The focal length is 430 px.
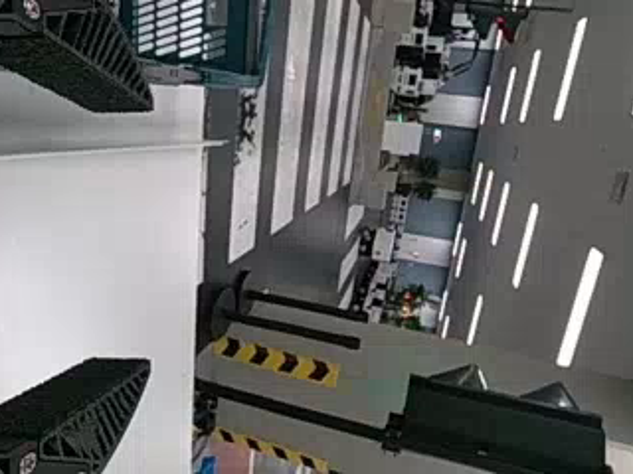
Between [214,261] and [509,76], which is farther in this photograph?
[509,76]

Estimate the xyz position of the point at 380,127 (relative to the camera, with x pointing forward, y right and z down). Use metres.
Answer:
(7.373, 1.104, -1.890)

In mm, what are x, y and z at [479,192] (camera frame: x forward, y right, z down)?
(11534, 4381, -1199)

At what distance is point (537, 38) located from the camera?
784.9cm

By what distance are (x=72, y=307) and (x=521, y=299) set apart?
630.3 cm

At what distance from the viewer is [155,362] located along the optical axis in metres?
0.62

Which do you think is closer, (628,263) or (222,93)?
(222,93)

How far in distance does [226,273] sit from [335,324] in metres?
0.99

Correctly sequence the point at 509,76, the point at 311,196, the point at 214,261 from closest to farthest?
the point at 214,261 < the point at 311,196 < the point at 509,76

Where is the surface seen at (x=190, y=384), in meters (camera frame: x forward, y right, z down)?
(0.746, -0.219, 0.258)

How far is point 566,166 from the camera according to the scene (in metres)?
5.06

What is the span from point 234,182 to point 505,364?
2.12m

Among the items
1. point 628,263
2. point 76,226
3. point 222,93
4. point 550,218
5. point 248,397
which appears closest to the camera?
point 76,226

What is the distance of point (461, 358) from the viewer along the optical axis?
285.6 centimetres

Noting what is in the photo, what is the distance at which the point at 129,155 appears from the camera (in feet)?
1.62

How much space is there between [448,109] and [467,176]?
2.34 meters

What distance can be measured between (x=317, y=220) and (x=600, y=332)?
286.4 centimetres

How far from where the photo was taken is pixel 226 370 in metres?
2.71

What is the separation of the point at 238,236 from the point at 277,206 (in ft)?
2.35

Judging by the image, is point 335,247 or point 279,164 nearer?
point 279,164

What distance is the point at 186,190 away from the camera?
0.63m

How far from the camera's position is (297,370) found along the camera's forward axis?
100.33 inches

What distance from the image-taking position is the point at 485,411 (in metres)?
1.66
